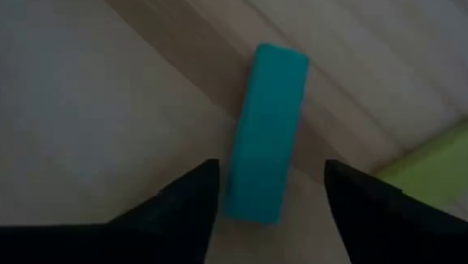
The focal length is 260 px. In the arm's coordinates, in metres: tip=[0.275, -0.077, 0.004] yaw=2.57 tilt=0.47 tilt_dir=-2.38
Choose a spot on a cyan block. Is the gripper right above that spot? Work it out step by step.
Cyan block: pixel (266, 131)
Going straight down, the gripper lands at: (274, 168)
Offset right in the image ≈ -0.003 m
Offset up in the image ≈ 0.014 m
Image right, in the arm's axes = (cos(yaw), sin(yaw)) = (cos(2.57), sin(2.57)) = (-0.841, 0.541)
Image up, in the arm's axes = (-sin(yaw), cos(yaw)) = (-0.541, -0.841)
Move = offset right × image right + offset up × image up = -0.003 × (-0.841, 0.541) + 0.014 × (-0.541, -0.841) = (-0.005, -0.013) m
New position = tip + move = (0.275, -0.077) + (-0.005, -0.013) = (0.270, -0.090) m
Length of the move = √((-0.005)² + (-0.013)²) = 0.014 m
Lined up (within 0.02 m)? 0.014 < 0.02, so yes
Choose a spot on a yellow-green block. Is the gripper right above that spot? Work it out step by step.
Yellow-green block: pixel (449, 151)
Going straight down, the gripper lands at: (274, 168)
Offset right in the image ≈ 0.087 m
Offset up in the image ≈ 0.006 m
Image right, in the arm's axes = (cos(yaw), sin(yaw)) = (cos(2.57), sin(2.57)) = (-0.841, 0.541)
Image up, in the arm's axes = (-sin(yaw), cos(yaw)) = (-0.541, -0.841)
Move = offset right × image right + offset up × image up = 0.087 × (-0.841, 0.541) + 0.006 × (-0.541, -0.841) = (-0.076, 0.042) m
New position = tip + move = (0.275, -0.077) + (-0.076, 0.042) = (0.199, -0.035) m
Length of the move = √((-0.076)² + 0.042²) = 0.087 m
Lined up (within 0.02 m)? 0.087 ≥ 0.02, so no
